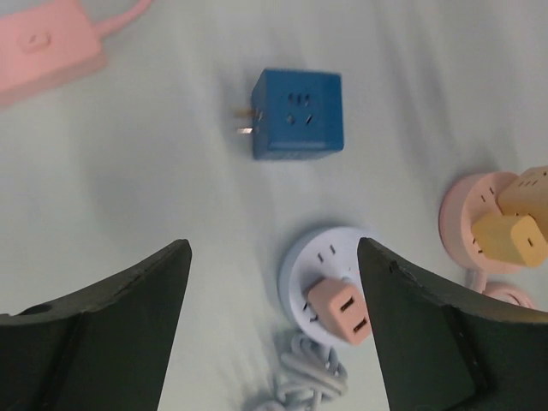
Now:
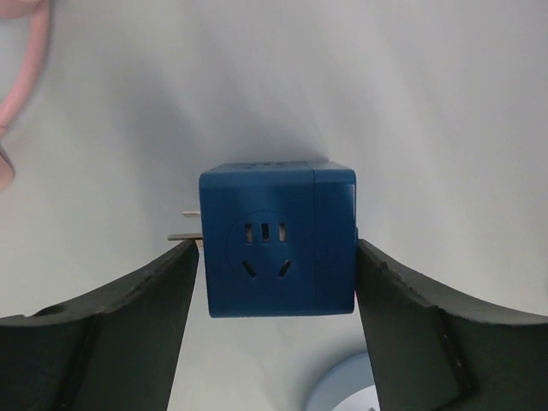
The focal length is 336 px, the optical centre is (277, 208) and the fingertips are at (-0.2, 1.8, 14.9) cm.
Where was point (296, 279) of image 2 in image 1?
[314, 126]
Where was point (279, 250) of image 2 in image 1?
[305, 109]
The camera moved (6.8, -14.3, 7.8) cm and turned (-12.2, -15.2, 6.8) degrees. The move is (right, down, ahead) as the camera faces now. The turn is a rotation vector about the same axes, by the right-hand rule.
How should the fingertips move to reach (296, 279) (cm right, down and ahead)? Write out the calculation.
In image 1: (314, 126)
Lens distortion: small
Without the rotation = (314, 126) rotated by (12.2, 15.2, -6.8) degrees = (400, 25)
Disparity in y = 25 − 279 = -254 px
Pixels from centre = 25 − 208 = -183 px
Depth = (focal length × move down − pixels from centre × move ahead) / disparity = (336 × (-14.3) − (-183) × 7.8) / (-254) = (-4804.8 − (-1427.4)) / (-254) = -3377.4 / (-254) = 13.3 cm
Right of the camera = (x − centre x) × depth / focal length = (296 − 277) × 13.3 / 336 = 0.8 cm
Down from the camera = (y − centre y) × depth / focal length = (279 − 208) × 13.3 / 336 = 2.8 cm
From the fingertips = (right, down, depth) − fingertips = (0.8, 2.8, 13.3) − (-0.2, 1.8, 14.9) = (1.0, 1.0, -1.6) cm
Between the fingers? yes
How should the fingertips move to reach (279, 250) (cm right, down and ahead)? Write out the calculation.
In image 1: (305, 109)
Lens distortion: small
Without the rotation = (305, 109) rotated by (12.2, 15.2, -6.8) degrees = (388, 7)
Disparity in y = 7 − 250 = -243 px
Pixels from centre = 7 − 208 = -201 px
Depth = (focal length × move down − pixels from centre × move ahead) / disparity = (336 × (-14.3) − (-201) × 7.8) / (-243) = (-4804.8 − (-1567.8)) / (-243) = -3237 / (-243) = 13.3 cm
Right of the camera = (x − centre x) × depth / focal length = (279 − 277) × 13.3 / 336 = 0.1 cm
Down from the camera = (y − centre y) × depth / focal length = (250 − 208) × 13.3 / 336 = 1.7 cm
From the fingertips = (right, down, depth) − fingertips = (0.1, 1.7, 13.3) − (-0.2, 1.8, 14.9) = (0.3, -0.1, -1.6) cm
Between the fingers? maybe
